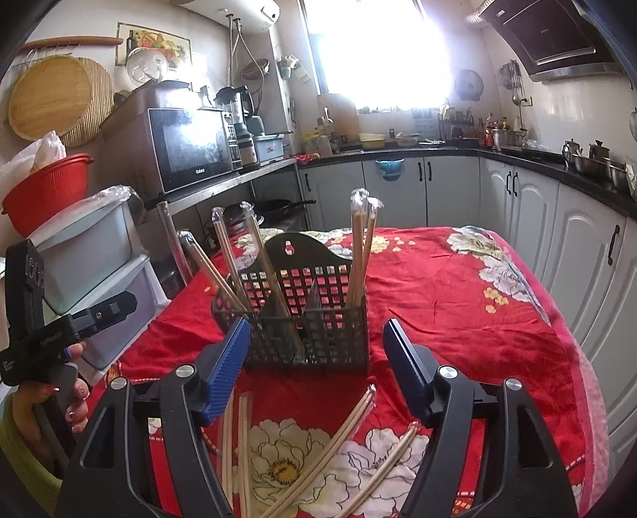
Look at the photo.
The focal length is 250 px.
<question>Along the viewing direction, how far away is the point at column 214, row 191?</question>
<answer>About 71.8 centimeters from the camera.</answer>
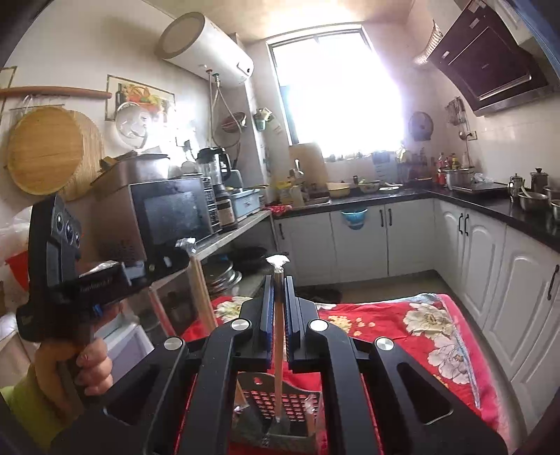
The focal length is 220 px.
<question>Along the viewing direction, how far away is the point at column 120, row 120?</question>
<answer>About 75.5 centimeters from the camera.</answer>
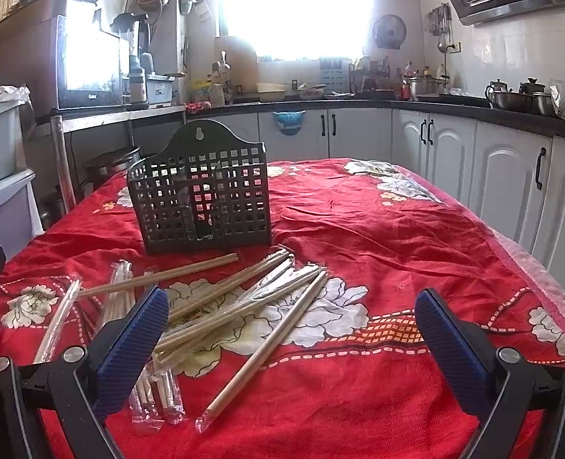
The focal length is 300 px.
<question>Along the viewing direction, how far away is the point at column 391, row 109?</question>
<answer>About 167.3 centimeters from the camera.</answer>
